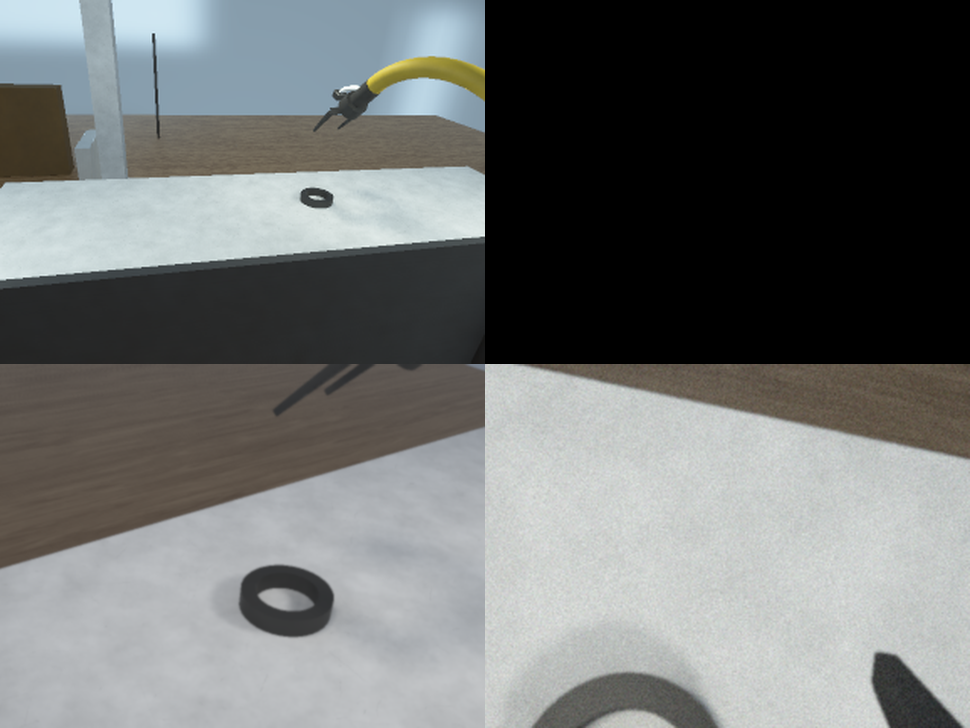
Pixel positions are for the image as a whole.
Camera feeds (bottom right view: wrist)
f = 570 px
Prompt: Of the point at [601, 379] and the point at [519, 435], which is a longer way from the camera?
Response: The point at [601, 379]

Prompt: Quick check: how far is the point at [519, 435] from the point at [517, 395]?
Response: 3.3 cm

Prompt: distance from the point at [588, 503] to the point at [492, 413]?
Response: 9.9 cm

